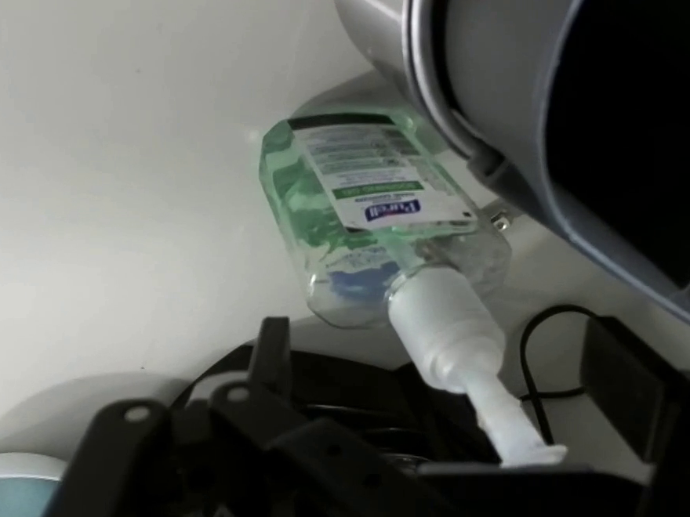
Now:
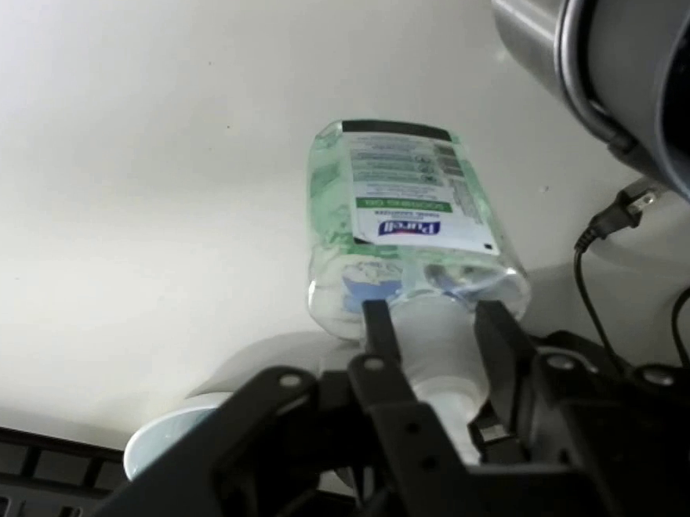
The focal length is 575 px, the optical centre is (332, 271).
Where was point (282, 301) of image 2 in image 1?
[81, 340]
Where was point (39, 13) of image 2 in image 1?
out of view
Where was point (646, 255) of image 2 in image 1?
[498, 283]
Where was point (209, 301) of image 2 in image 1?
out of view
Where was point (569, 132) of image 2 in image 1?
hidden
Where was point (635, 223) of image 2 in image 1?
hidden
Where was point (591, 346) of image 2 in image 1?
hidden
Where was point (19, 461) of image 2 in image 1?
out of view
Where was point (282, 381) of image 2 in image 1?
on the gripper
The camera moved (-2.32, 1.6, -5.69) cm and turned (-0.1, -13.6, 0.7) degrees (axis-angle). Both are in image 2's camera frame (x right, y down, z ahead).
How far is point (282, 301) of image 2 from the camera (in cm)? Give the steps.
Same point in image 1: (81, 340)
Lens distortion: small
Corrected for the turn = (81, 340) rotated by (0.1, 13.6, -0.7) degrees = (232, 336)
Shift in x = 232 - 282 = -50 px
Pixels from centre = 232 - 332 = -100 px
Depth = (focal length · move right - pixels from centre · move ahead) / shift = (575 · (-2.32) - (-100) · (-5.69)) / (-50) = (-1334 - 569) / (-50) = -1903 / (-50) = 38.1 cm
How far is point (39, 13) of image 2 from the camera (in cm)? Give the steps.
Same point in image 1: out of view, so can't triangulate
Estimated depth ≈ 25.3 cm
